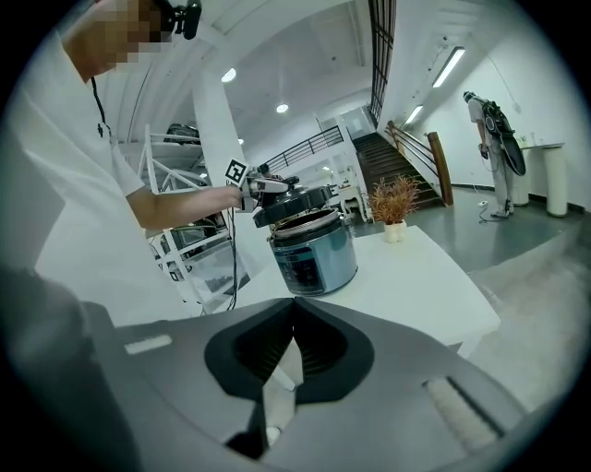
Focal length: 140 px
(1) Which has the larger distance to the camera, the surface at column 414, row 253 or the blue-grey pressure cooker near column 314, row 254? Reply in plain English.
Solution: Out of the surface at column 414, row 253 and the blue-grey pressure cooker near column 314, row 254, the one further from the camera is the surface at column 414, row 253.
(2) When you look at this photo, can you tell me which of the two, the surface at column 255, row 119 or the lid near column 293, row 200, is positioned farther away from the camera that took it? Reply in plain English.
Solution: Between the surface at column 255, row 119 and the lid near column 293, row 200, the object deeper in the scene is the surface at column 255, row 119.
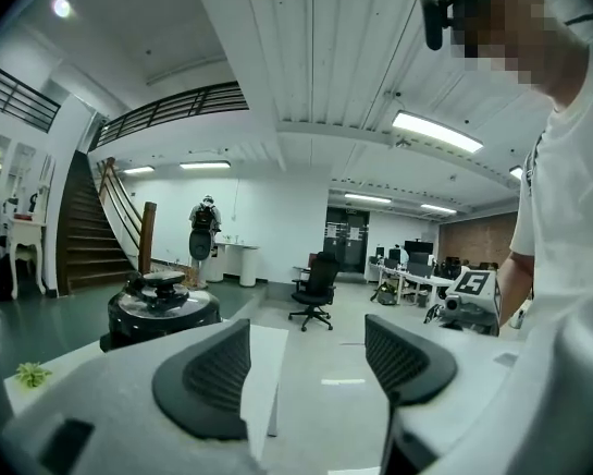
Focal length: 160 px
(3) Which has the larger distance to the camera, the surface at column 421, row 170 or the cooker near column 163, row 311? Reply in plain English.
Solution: Out of the surface at column 421, row 170 and the cooker near column 163, row 311, the one further from the camera is the surface at column 421, row 170.
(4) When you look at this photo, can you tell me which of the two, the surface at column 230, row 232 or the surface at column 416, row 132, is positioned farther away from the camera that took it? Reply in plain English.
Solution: Between the surface at column 230, row 232 and the surface at column 416, row 132, the object deeper in the scene is the surface at column 230, row 232.
